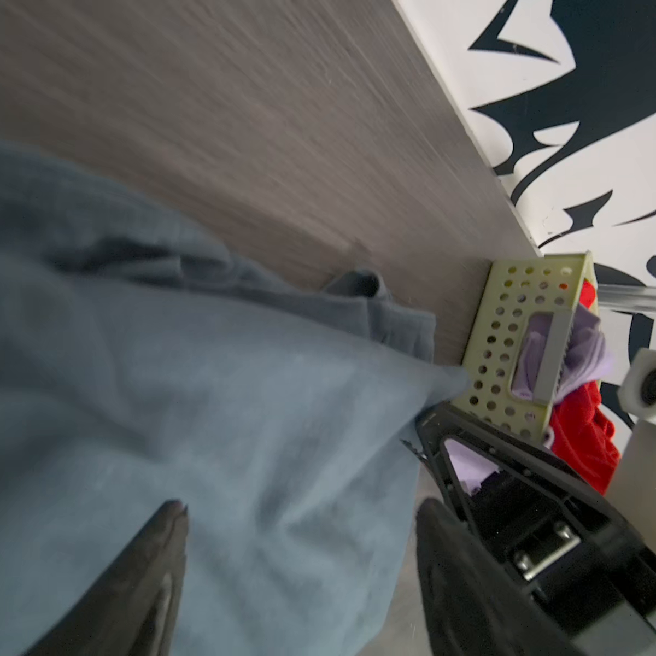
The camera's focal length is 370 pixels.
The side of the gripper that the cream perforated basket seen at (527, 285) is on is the right.
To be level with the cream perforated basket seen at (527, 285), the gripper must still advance 27.7 cm.
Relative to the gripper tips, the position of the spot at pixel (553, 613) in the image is lower.
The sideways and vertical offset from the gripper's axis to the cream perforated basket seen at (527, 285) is 23.6 cm to the right and 5.3 cm down.
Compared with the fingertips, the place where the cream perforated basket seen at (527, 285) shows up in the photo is higher.
